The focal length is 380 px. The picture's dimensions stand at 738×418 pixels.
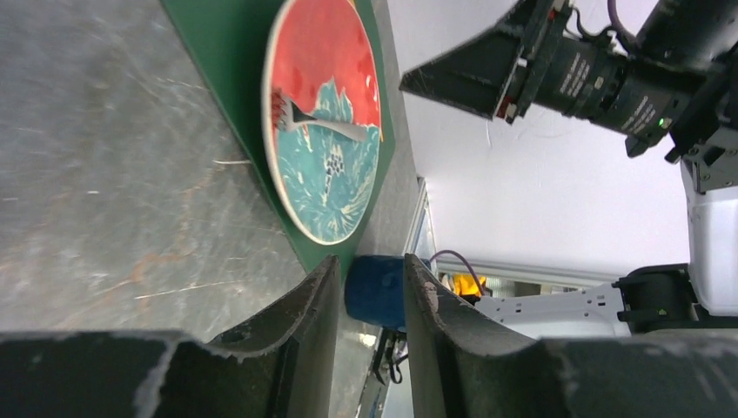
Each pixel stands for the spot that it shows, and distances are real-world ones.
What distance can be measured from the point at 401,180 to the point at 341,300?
0.269 metres

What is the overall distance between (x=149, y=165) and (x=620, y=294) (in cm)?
52.2

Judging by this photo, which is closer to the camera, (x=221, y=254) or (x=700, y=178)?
(x=221, y=254)

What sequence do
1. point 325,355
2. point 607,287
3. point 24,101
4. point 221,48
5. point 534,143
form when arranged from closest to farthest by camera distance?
point 325,355 → point 24,101 → point 221,48 → point 607,287 → point 534,143

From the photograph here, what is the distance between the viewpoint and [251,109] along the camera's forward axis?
0.262 meters

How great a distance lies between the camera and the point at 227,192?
0.806ft

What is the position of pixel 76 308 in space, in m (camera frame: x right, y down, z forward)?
(-0.130, 0.043, 0.161)

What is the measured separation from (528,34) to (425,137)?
0.459 meters

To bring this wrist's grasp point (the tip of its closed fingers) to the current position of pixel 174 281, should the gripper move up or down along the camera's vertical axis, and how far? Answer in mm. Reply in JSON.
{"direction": "down", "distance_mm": 22}

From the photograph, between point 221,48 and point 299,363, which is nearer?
point 299,363

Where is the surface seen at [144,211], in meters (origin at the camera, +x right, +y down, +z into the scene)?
(-0.117, 0.000, 0.189)

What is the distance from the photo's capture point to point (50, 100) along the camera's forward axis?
14.7 centimetres

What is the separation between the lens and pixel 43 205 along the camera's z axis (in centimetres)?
14.8

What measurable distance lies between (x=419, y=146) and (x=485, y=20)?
0.844 feet

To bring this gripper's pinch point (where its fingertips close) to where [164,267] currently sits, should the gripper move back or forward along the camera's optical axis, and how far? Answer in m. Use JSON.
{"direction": "forward", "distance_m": 0.054}

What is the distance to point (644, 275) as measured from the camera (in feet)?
1.530

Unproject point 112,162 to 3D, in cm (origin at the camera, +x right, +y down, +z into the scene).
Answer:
(-12.2, -2.2, 17.2)

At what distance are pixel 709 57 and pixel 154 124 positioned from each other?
1.148ft

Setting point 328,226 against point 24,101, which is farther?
point 328,226

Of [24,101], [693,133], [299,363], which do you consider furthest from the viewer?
[693,133]

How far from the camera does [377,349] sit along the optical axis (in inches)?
22.47

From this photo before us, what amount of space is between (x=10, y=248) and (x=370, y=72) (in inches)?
12.95

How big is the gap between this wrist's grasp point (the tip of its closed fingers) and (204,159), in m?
0.135

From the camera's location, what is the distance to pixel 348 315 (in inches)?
17.98

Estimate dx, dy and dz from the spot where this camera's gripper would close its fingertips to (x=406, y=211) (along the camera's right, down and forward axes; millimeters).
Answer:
(60, -17, 538)

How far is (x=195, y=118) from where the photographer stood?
8.50 inches

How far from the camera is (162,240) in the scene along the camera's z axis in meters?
0.200
